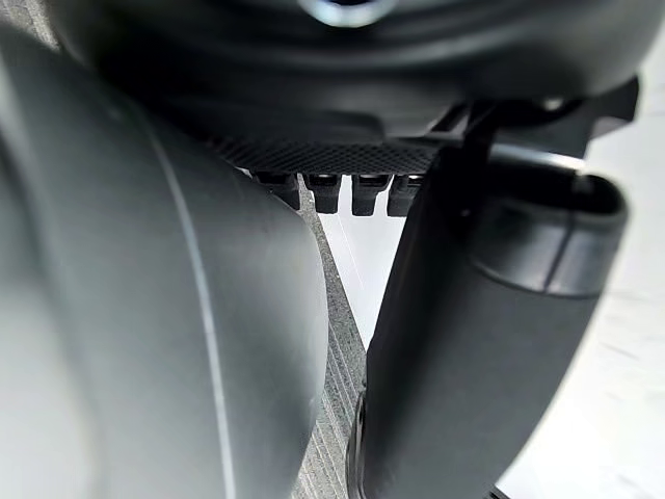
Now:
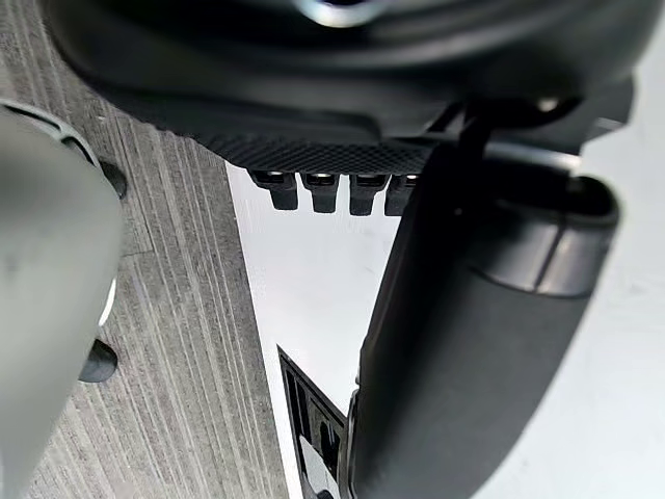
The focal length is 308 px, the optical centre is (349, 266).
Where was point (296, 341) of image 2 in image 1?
hidden
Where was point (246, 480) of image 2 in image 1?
out of view
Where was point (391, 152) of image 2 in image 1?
on the gripper
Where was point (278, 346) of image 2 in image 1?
hidden
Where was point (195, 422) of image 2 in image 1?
out of view
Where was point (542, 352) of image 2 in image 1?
on the gripper
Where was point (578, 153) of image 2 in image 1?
on the gripper
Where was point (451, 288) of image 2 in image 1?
on the gripper
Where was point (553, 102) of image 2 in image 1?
on the gripper
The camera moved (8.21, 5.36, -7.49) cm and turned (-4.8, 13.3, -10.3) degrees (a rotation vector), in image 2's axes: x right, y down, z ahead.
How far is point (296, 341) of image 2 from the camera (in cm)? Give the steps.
Match in image 1: hidden, so can't triangulate
Depth by eye: about 47.4 cm
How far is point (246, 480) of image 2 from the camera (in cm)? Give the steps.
Match in image 1: out of view, so can't triangulate
Depth by eye: about 73.7 cm
